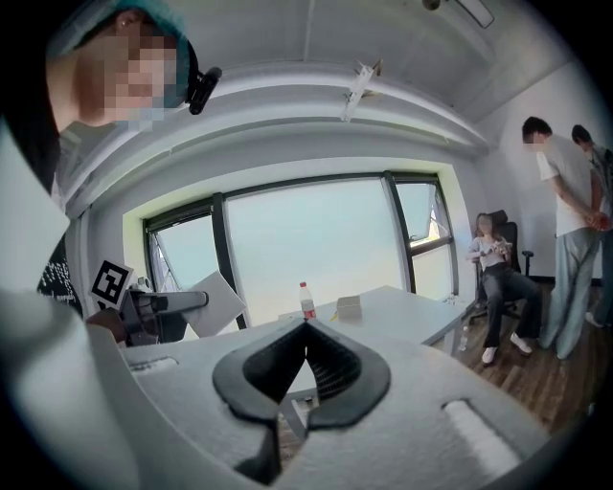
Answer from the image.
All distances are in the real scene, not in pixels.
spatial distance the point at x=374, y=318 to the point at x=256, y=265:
97.4cm
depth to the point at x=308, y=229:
127.2cm
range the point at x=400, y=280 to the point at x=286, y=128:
174.9cm
